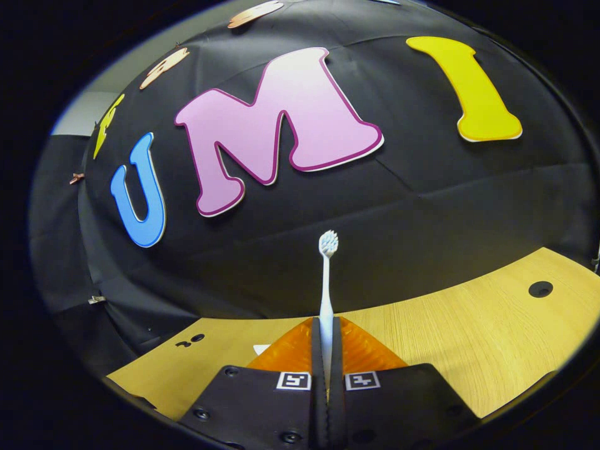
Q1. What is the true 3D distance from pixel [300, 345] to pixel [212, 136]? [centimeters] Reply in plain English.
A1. Estimated: 39.0 cm.

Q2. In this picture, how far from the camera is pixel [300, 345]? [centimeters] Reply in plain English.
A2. It's about 9.6 cm away.

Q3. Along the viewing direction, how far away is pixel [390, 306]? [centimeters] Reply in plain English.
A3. Somewhere near 36.1 cm.

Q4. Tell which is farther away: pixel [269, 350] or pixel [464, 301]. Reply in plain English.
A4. It's pixel [464, 301].

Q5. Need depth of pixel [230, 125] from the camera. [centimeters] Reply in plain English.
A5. I'd say 31.1 cm.

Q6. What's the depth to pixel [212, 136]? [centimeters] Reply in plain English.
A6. The depth is 32.3 cm.

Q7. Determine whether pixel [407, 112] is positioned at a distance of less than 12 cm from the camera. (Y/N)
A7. N.

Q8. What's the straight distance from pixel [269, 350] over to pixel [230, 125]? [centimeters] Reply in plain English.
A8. Estimated: 37.5 cm.

